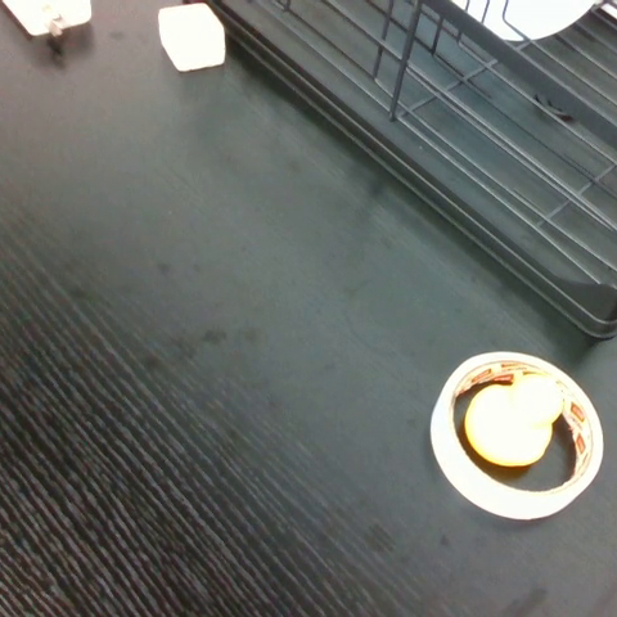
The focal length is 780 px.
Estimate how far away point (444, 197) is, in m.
0.517
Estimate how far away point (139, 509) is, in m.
0.368
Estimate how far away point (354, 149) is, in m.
0.535
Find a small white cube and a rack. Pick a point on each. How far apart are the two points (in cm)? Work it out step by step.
Small white cube: pixel (193, 37), depth ~ 54.5 cm
Rack: pixel (588, 151), depth ~ 57.5 cm
Difference across the image ~ 29.0 cm
Depth difference = 57.5 - 54.5 = 3.0 cm
Distance = sqrt(difference across the image**2 + depth difference**2) = sqrt(29.0**2 + 3.0**2) = 29.2 cm
